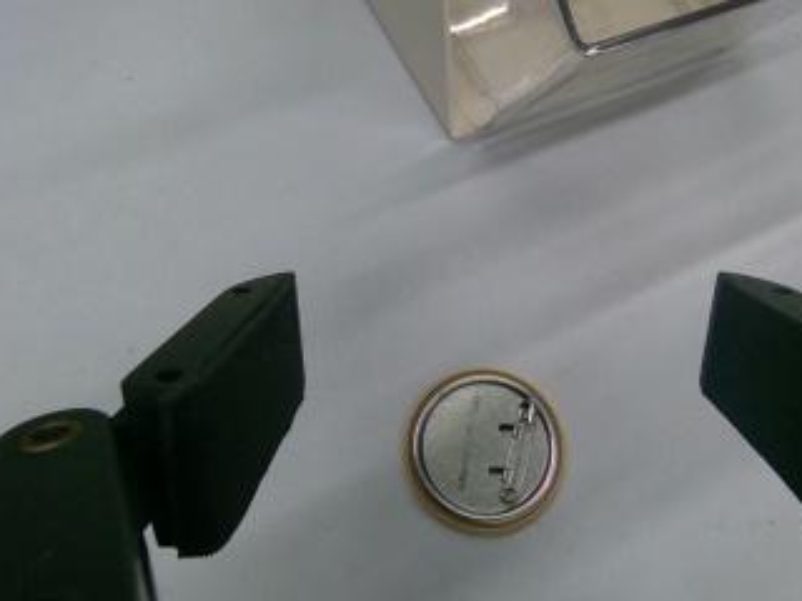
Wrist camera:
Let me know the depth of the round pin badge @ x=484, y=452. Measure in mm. ~152 millimetres
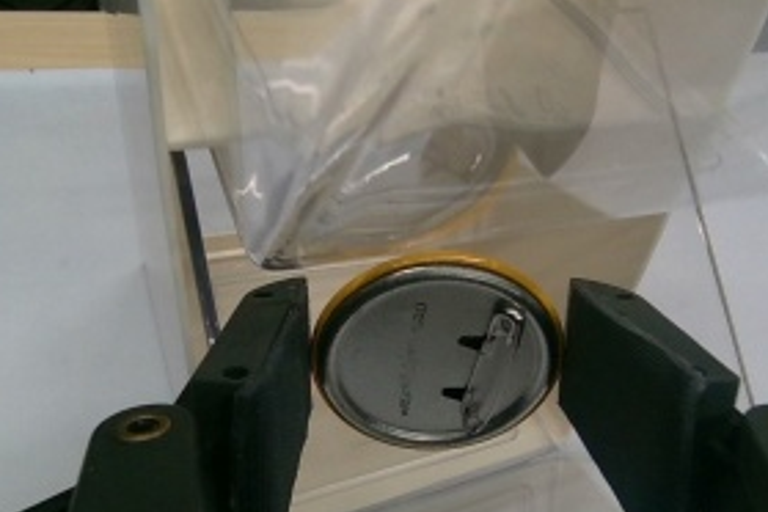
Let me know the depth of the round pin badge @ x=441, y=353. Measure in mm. ~107 millimetres
